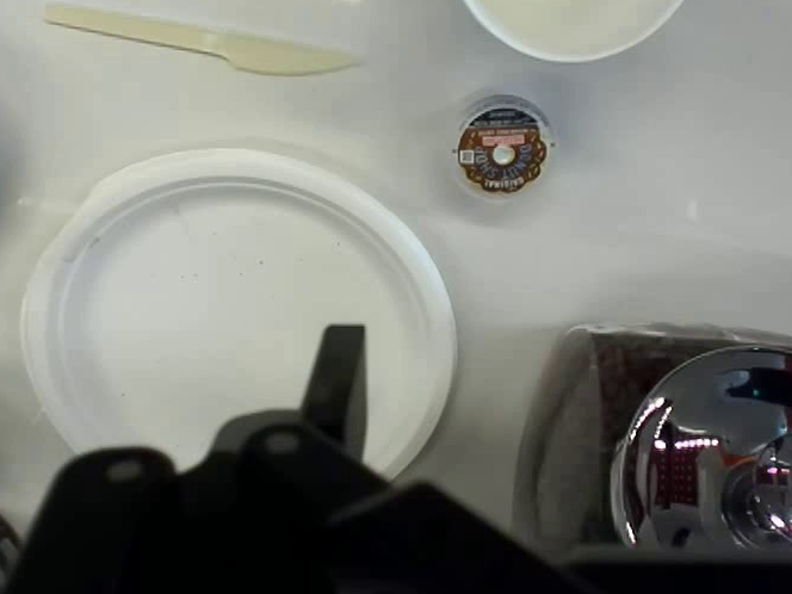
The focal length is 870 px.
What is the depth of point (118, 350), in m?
0.475
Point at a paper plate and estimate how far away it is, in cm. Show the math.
Location: (228, 249)
Endpoints: (24, 302), (452, 317)
Apparent size = sqrt((452 - 24)**2 + (317 - 302)**2) = 428 px
Real size ~ 21.8 cm
Distance = focal length * real size / apparent size = 870 * 21.8 / 428 = 44.3 cm
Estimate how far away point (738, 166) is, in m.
0.447
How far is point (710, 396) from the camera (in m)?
0.354
